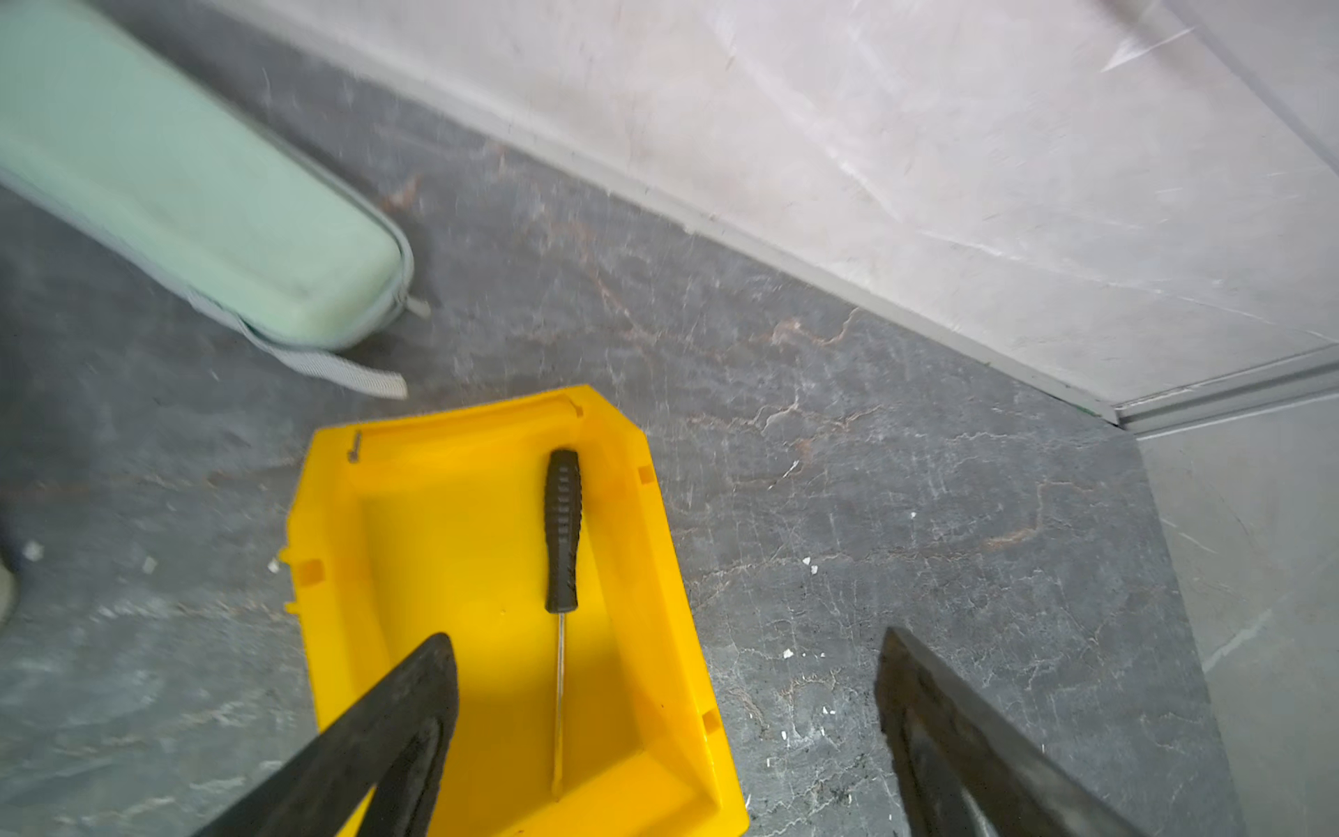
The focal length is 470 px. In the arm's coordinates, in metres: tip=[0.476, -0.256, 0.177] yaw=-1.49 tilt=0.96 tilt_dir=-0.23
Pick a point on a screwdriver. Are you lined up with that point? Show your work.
Screwdriver: pixel (563, 529)
Going straight down, the gripper lands at: (531, 645)
Gap right in the picture: about 0.007 m
Gap up in the picture: about 0.050 m
Picture right, in the arm's axes = (cos(yaw), sin(yaw)) = (cos(-1.49), sin(-1.49)) = (0.081, -0.997)
Picture up, in the arm's axes = (-sin(yaw), cos(yaw)) = (0.997, 0.081)
Move = gap right * picture right + gap up * picture up = 0.007 * (0.081, -0.997) + 0.050 * (0.997, 0.081) = (0.050, -0.003) m
New position = tip + move = (0.476, -0.256) + (0.050, -0.003) = (0.526, -0.259) m
Distance to move = sqrt(0.050^2 + (-0.003)^2) = 0.050 m
Lined up (within 0.02 m)? 0.050 >= 0.02, so no
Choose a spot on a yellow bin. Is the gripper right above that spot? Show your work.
Yellow bin: pixel (326, 579)
Going straight down, the gripper lands at: (531, 645)
Gap right in the picture: about -0.077 m
Gap up in the picture: about 0.020 m
Picture right, in the arm's axes = (cos(yaw), sin(yaw)) = (cos(-1.49), sin(-1.49)) = (0.081, -0.997)
Picture up, in the arm's axes = (-sin(yaw), cos(yaw)) = (0.997, 0.081)
Move = gap right * picture right + gap up * picture up = -0.077 * (0.081, -0.997) + 0.020 * (0.997, 0.081) = (0.014, 0.078) m
New position = tip + move = (0.476, -0.256) + (0.014, 0.078) = (0.490, -0.178) m
Distance to move = sqrt(0.014^2 + 0.078^2) = 0.079 m
Lined up (within 0.02 m)? 0.079 >= 0.02, so no
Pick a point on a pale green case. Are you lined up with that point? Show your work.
Pale green case: pixel (182, 166)
Going straight down, the gripper lands at: (531, 645)
Gap right in the picture: about -0.172 m
Gap up in the picture: about 0.174 m
Picture right, in the arm's axes = (cos(yaw), sin(yaw)) = (cos(-1.49), sin(-1.49)) = (0.081, -0.997)
Picture up, in the arm's axes = (-sin(yaw), cos(yaw)) = (0.997, 0.081)
Move = gap right * picture right + gap up * picture up = -0.172 * (0.081, -0.997) + 0.174 * (0.997, 0.081) = (0.160, 0.186) m
New position = tip + move = (0.476, -0.256) + (0.160, 0.186) = (0.636, -0.070) m
Distance to move = sqrt(0.160^2 + 0.186^2) = 0.245 m
Lined up (within 0.02 m)? 0.245 >= 0.02, so no
